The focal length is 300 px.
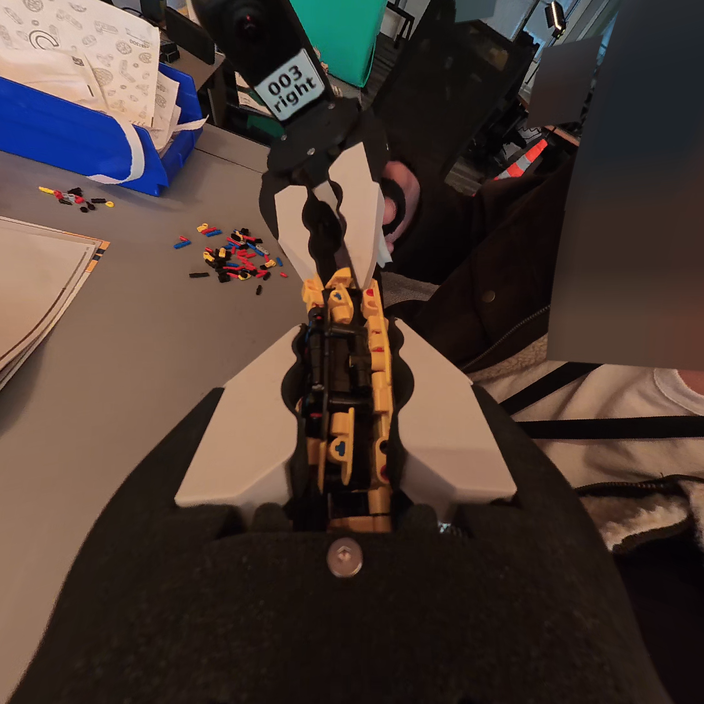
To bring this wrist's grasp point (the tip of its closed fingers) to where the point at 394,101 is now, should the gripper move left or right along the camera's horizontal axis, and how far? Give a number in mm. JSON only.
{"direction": "right", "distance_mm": 158}

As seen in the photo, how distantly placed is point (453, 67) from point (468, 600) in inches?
54.21

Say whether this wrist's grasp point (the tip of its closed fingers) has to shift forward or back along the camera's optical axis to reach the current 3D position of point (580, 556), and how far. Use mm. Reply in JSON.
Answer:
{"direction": "back", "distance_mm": 99}

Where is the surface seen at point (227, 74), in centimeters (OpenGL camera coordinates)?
(-32.5, 72.6, -77.2)

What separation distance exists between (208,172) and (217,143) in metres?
0.114

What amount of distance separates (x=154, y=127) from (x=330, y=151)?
1.401ft

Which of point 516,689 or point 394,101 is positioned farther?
point 394,101

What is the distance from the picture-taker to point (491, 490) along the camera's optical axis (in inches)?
2.52

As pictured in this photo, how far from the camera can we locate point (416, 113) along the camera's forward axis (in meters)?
1.061

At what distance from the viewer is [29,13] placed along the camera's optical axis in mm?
381

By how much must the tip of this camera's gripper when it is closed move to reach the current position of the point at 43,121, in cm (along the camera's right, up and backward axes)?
(-38.3, 27.2, -21.4)

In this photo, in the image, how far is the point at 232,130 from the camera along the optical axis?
0.641 metres

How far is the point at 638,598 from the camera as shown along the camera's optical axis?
17.4 cm

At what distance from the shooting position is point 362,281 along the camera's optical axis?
15.0 centimetres

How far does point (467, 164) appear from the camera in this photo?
128.40 inches

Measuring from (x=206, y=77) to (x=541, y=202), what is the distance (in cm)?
87.5

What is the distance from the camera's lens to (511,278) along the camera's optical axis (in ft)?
0.995

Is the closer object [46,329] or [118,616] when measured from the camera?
[118,616]

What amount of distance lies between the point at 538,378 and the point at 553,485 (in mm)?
258

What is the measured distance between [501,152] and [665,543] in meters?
4.049

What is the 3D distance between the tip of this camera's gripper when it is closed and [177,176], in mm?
535

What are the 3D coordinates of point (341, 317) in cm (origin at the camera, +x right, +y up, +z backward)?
(-0.5, 1.5, -12.6)

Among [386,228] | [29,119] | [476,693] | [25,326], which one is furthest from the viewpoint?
[29,119]

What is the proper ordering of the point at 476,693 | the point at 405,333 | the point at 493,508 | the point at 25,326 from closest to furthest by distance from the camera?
the point at 476,693, the point at 493,508, the point at 405,333, the point at 25,326

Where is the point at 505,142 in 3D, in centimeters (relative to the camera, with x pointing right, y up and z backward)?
(155.6, 211.6, -298.8)

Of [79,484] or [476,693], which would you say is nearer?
[476,693]

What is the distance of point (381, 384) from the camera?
10.6 centimetres
